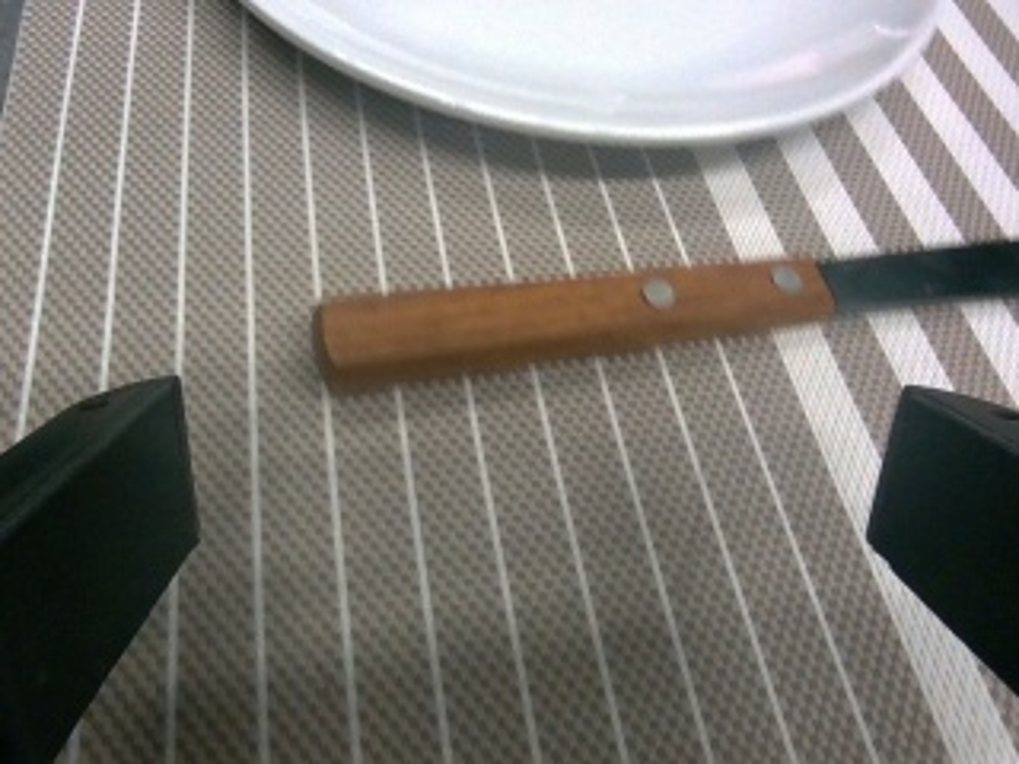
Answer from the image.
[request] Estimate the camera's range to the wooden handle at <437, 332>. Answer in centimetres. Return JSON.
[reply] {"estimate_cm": 11.9}
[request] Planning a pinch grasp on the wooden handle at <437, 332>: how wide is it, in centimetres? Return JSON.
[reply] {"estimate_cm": 1.3}
